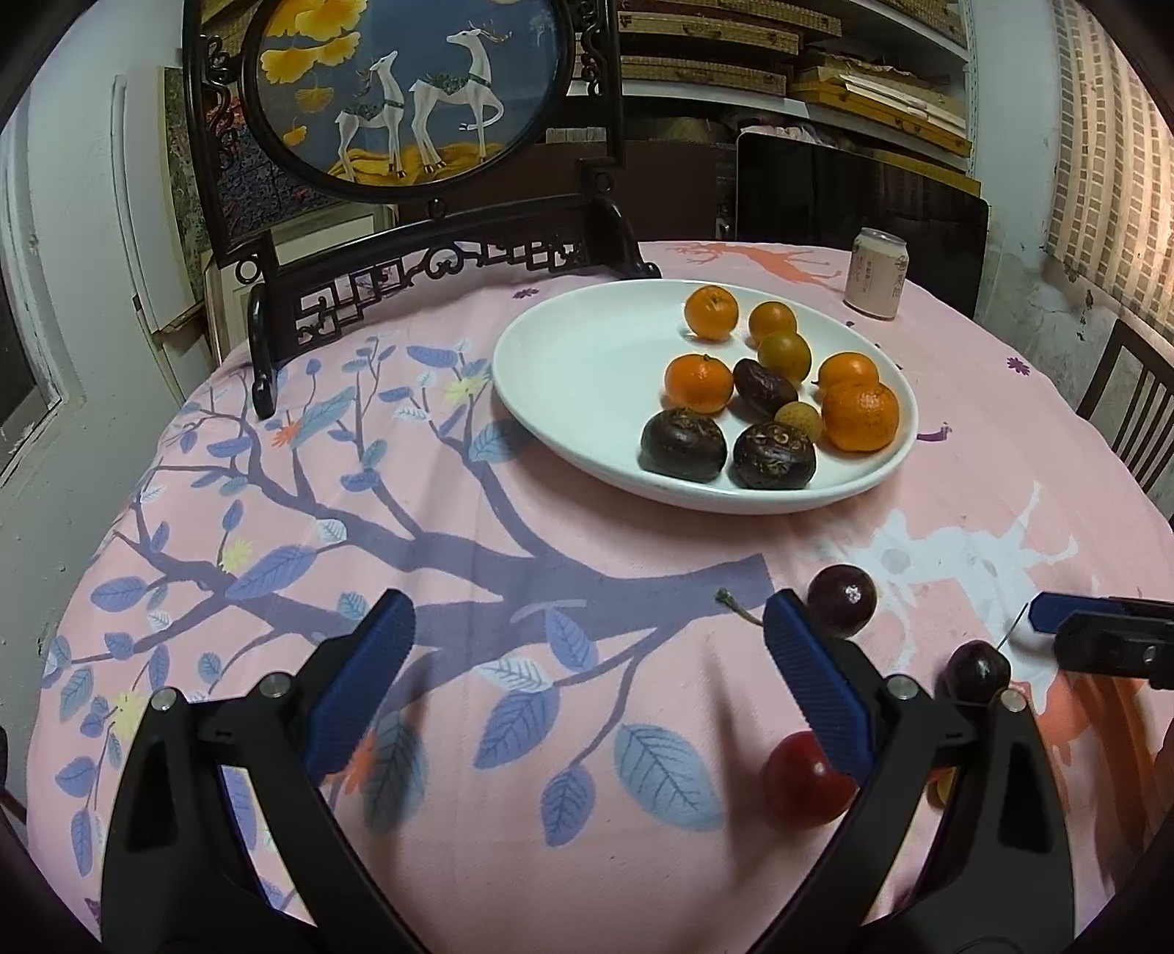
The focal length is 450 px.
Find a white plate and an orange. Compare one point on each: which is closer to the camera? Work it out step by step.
White plate: pixel (580, 365), depth ≈ 29.1 cm
Orange: pixel (698, 382), depth ≈ 23.2 cm
Depths: 23.2 < 29.1
Answer: orange
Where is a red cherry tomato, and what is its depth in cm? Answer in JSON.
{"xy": [805, 789], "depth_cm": 9.1}
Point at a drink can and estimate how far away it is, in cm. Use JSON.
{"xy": [878, 269], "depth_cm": 36.1}
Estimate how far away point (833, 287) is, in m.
0.456
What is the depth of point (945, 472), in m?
0.216
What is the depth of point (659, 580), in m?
0.177
